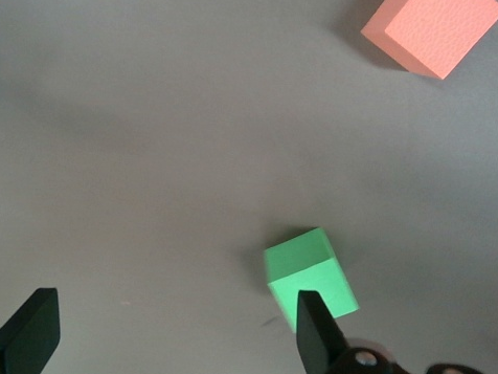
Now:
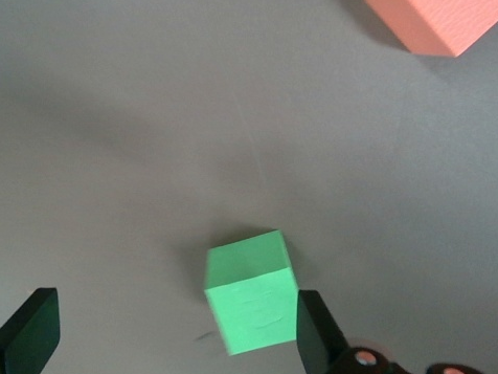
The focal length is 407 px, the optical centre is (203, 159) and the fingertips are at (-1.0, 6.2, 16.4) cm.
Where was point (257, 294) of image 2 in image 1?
[310, 281]
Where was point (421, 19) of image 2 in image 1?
[410, 54]
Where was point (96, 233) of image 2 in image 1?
[168, 246]
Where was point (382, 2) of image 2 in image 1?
[378, 40]
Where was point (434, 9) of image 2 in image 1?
[419, 47]
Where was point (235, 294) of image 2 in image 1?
[293, 284]
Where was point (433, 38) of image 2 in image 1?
[422, 66]
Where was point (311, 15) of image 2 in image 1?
[322, 53]
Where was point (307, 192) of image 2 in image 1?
[339, 193]
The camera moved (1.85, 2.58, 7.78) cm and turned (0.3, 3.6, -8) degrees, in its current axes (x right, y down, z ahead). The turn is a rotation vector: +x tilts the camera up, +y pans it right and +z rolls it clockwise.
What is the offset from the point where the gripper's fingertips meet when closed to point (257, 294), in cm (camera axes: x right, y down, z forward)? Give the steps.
Same point in image 1: (310, 281)
Lens distortion: small
Without the rotation = (310, 281) rotated by (-0.3, -3.6, 8) degrees = (265, 294)
Shift in x = 265 - 257 = 8 px, too small to triangulate
Depth ≈ 28.8 cm
Right of the camera = (x - centre x) · depth / focal length = (257 - 203) · 28.8 / 407 = 3.8 cm
Down from the camera = (y - centre y) · depth / focal length = (294 - 159) · 28.8 / 407 = 9.6 cm
Offset = (right, down, depth) - fingertips = (3.8, 9.6, 28.8) - (-1.0, 6.2, 16.4) = (4.8, 3.4, 12.4) cm
Between the fingers? no
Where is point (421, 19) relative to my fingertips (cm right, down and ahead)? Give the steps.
Same point in image 1: (410, 54)
Lens distortion: small
Without the rotation = (410, 54) rotated by (-0.3, -3.6, 8) degrees = (391, 87)
Shift in y = 87 - 19 = 68 px
Pixels from centre = 87 - 159 = -72 px
Depth = (focal length · move down - pixels from centre · move ahead) / shift = (407 · 2.58 - (-72) · 7.78) / 68 = (1050.06 - (-560.16)) / 68 = 1610.22 / 68 = 23.7 cm
Right of the camera ≈ 12.8 cm
Down from the camera ≈ -8.3 cm
Offset = (right, down, depth) - fingertips = (12.8, -8.3, 23.7) - (-1.0, 6.2, 16.4) = (13.8, -14.5, 7.3) cm
Between the fingers? no
